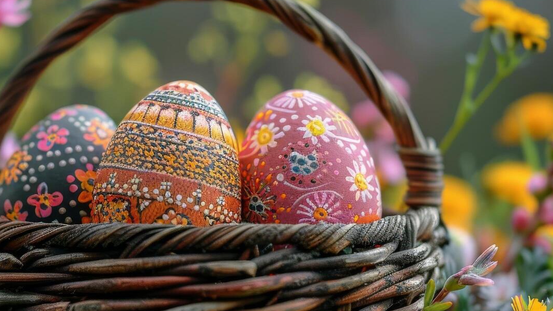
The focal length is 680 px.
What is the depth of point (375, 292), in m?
0.190
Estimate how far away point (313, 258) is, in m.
0.185
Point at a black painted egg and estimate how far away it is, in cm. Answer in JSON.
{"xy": [55, 168], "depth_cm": 22.5}
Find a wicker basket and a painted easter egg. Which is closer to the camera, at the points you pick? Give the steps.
Wicker basket: pixel (184, 264), depth ≈ 17.7 cm
Painted easter egg: pixel (170, 162), depth ≈ 20.5 cm
Depths: 17.7 < 20.5
Answer: wicker basket
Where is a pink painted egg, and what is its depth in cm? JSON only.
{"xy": [306, 164], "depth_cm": 21.3}
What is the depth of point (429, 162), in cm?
22.6
